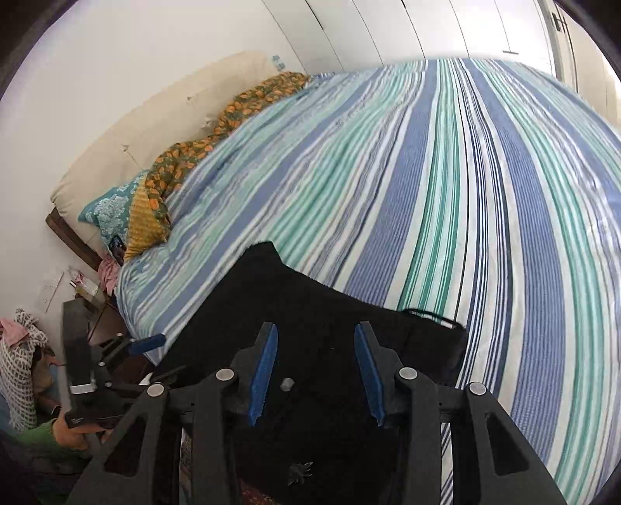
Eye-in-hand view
measured depth of the spot at pixel (129, 188) = 0.69 m
estimated depth of the spot at pixel (159, 325) = 0.37 m
the spot at pixel (162, 103) or the spot at pixel (460, 144) nearer camera = the spot at pixel (460, 144)
camera range gap the spot at pixel (218, 78) over the spot at pixel (266, 218) = 0.53 m
camera depth of the spot at pixel (498, 383) = 0.15 m
